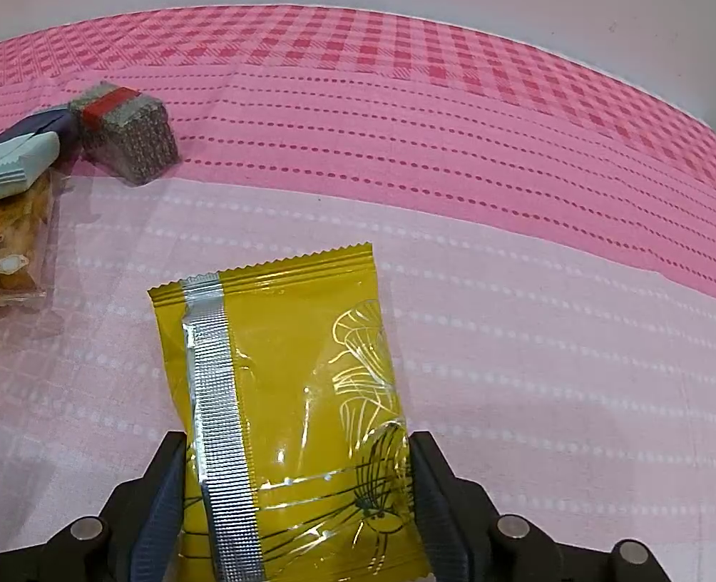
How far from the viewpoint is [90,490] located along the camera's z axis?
4.03 inches

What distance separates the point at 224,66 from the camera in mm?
269

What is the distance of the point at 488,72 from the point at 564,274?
0.20 metres

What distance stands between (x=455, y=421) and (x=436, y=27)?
0.37m

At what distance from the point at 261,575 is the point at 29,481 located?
0.08 meters

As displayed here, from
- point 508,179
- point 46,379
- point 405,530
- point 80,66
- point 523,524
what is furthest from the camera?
point 80,66

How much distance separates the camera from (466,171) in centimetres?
21.1

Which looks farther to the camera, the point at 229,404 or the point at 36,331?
the point at 36,331

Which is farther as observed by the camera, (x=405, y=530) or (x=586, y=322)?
(x=586, y=322)

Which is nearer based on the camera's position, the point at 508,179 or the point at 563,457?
the point at 563,457

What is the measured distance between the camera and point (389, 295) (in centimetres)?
15.9

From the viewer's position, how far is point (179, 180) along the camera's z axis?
187 millimetres

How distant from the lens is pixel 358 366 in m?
0.12

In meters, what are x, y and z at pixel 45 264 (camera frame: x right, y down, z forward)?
(-0.130, -0.014, 0.151)

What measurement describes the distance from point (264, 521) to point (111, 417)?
0.206 feet

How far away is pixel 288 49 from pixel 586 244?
0.24 meters

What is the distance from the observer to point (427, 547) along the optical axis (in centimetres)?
8.5

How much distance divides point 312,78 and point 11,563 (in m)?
0.28

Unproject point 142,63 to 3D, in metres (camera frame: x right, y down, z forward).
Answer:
(-0.155, -0.178, 0.273)

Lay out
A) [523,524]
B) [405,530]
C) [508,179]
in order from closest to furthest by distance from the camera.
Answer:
[523,524], [405,530], [508,179]

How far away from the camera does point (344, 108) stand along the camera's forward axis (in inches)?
9.36

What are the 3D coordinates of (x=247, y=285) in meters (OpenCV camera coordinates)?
(-0.032, -0.002, 0.124)

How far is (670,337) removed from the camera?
0.543ft
